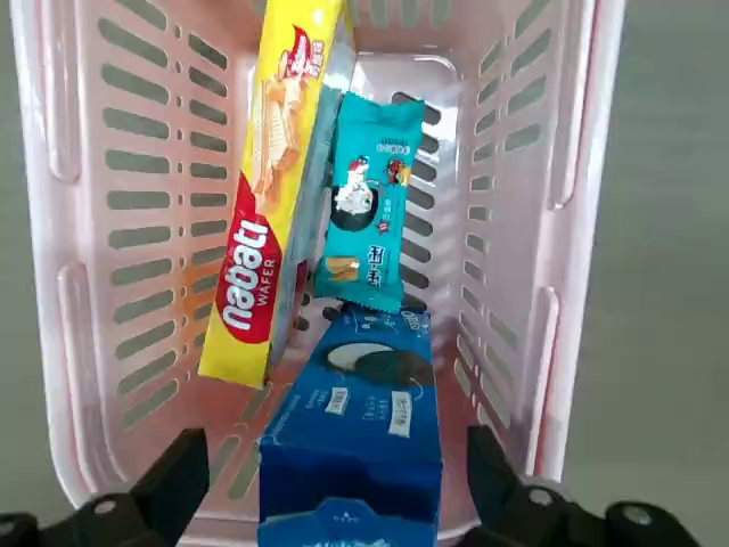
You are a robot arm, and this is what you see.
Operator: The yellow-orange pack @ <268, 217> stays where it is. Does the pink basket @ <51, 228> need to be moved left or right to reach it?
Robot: right
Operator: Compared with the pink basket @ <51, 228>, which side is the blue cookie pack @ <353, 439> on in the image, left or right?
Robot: right
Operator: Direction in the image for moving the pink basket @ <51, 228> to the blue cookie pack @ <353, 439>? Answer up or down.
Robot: down
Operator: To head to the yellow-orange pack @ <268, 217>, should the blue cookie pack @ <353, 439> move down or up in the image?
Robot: up
